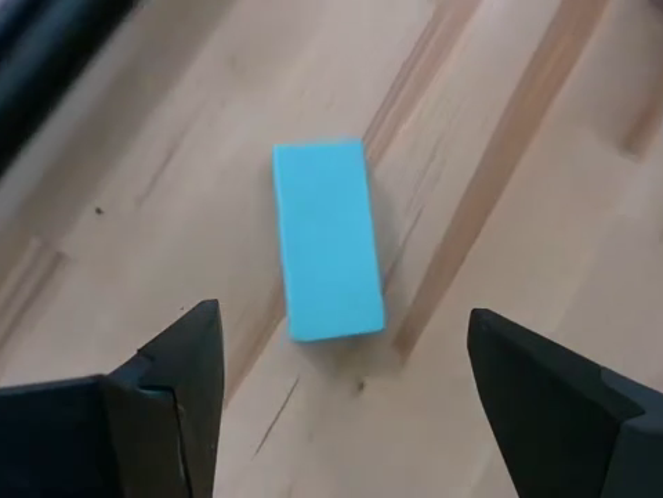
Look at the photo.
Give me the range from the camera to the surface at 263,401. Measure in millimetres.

I'd estimate 141 mm.

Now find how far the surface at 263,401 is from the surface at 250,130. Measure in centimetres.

~8.8 cm

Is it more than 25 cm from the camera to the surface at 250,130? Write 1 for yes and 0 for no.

0

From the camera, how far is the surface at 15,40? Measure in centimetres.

Depth: 13.2 cm.

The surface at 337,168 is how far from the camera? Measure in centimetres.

13.8 cm from the camera.

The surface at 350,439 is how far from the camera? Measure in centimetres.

14.4 cm, roughly.

